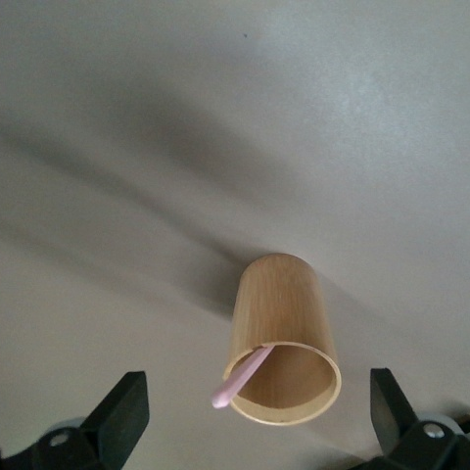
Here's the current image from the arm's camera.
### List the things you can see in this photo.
Wooden cup, pink stick-like object, two black gripper fingers, pale surface

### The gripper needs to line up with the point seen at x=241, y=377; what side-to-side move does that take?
0.01 m to the left

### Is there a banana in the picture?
No, there isn't.

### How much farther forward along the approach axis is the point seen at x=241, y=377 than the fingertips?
0.03 m

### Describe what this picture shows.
A light wooden cup with a pink stick-like object poking out of its opening sits on a plain pale surface, with two black gripper fingers at the bottom of the view.

